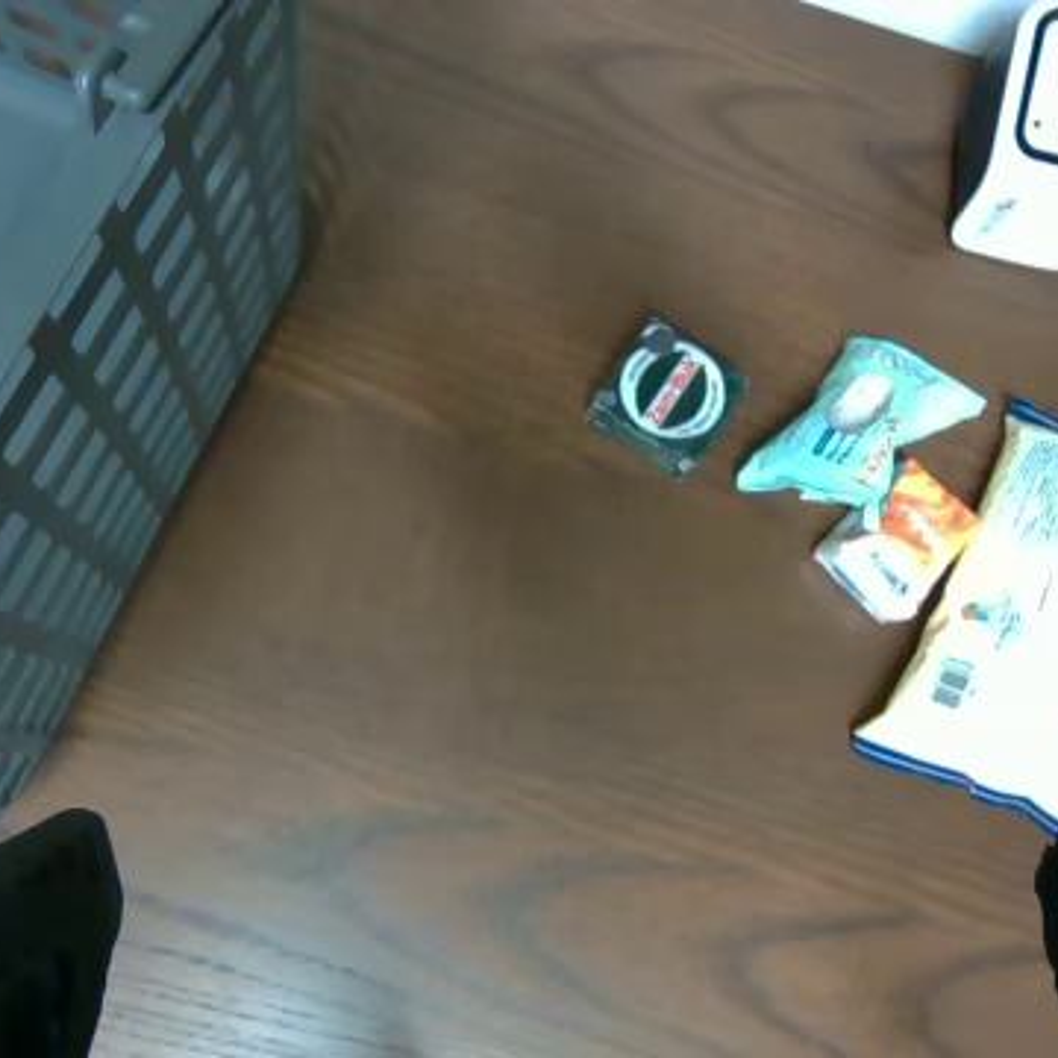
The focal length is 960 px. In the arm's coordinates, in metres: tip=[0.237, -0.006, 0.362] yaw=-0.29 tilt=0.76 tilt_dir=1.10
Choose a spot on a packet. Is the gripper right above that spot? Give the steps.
Packet: at (1024, 715)
Where the gripper would land: (433, 825)
Gap right in the picture ≈ 0.266 m
Gap up in the picture ≈ 0.049 m
Picture right, in the arm's axes = (cos(yaw), sin(yaw)) = (cos(-0.29), sin(-0.29)) = (0.958, -0.286)
Picture up, in the arm's axes = (-sin(yaw), cos(yaw)) = (0.286, 0.958)
Move = gap right · picture right + gap up · picture up = 0.266 · (0.958, -0.286) + 0.049 · (0.286, 0.958) = (0.269, -0.029) m
Target = tip + move = (0.237, -0.006) + (0.269, -0.029) = (0.506, -0.035) m
Length of the move = √(0.269² + (-0.029)²) = 0.271 m
Lined up (within 0.02 m)? 0.271 ≥ 0.02, so no
